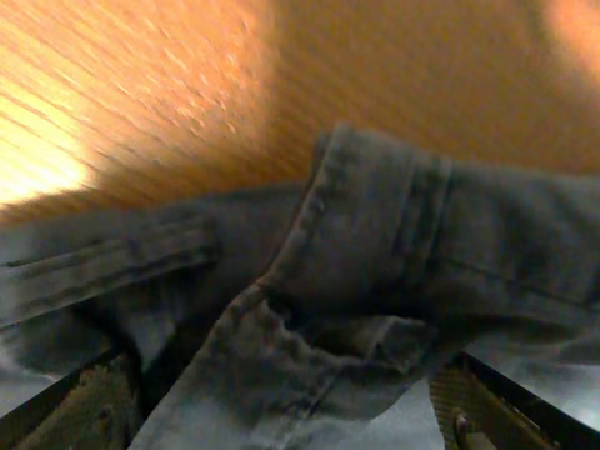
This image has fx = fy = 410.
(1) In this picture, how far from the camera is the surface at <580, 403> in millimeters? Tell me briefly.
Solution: About 135 millimetres.
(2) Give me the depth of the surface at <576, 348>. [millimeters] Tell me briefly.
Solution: Somewhere near 124 millimetres.
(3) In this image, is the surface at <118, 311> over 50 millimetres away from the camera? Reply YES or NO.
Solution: YES.
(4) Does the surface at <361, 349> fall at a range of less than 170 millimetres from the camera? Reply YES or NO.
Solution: YES.
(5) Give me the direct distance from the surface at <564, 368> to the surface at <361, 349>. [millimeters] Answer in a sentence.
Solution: I'd say 73 millimetres.
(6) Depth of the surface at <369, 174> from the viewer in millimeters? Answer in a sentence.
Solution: That's 103 millimetres.
